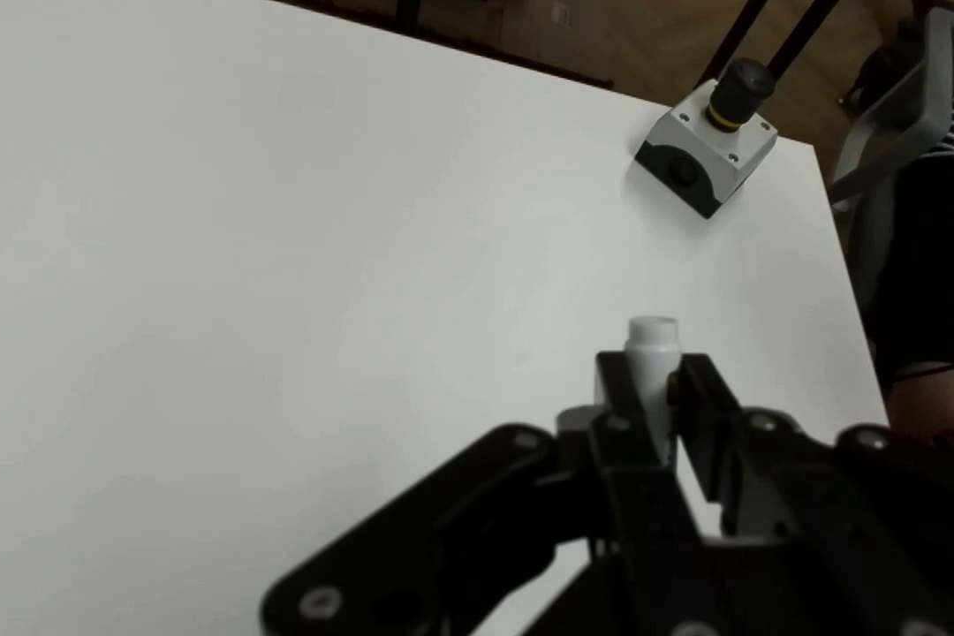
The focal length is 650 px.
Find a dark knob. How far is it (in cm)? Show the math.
Location: (738, 93)
Opposite edges: (720, 79), (756, 110)
Size in pixels = √((756 - 720)² + (110 - 79)²) = 48 px
Physical size ≈ 3.5 cm
Distance from the camera = focal length · physical size / size in pixels = 650 · 3.5 / 48 = 47.4 cm
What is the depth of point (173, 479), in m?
0.319
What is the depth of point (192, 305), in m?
0.364
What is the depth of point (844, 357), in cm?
49.3
